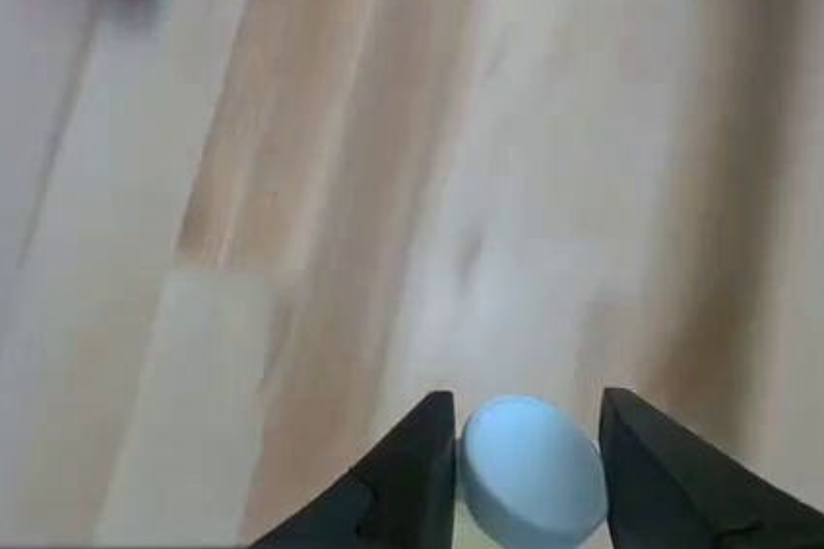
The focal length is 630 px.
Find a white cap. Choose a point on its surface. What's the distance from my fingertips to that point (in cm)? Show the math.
Where the fingertips would meet: pixel (517, 418), depth ≈ 10.9 cm
White cap: pixel (530, 460), depth ≈ 10.0 cm
Forward = object depth − fingertip depth = 10.0 − 10.9 = -0.9 cm
Right of the fingertips ≈ 0.1 cm
Down from the fingertips ≈ 0.5 cm
Total distance = √(forward² + right² + down²) = √((-0.9)² + 0.1² + 0.5²) = 1.0 cm
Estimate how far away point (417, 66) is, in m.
0.235
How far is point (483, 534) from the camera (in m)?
0.099
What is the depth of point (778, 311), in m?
0.214
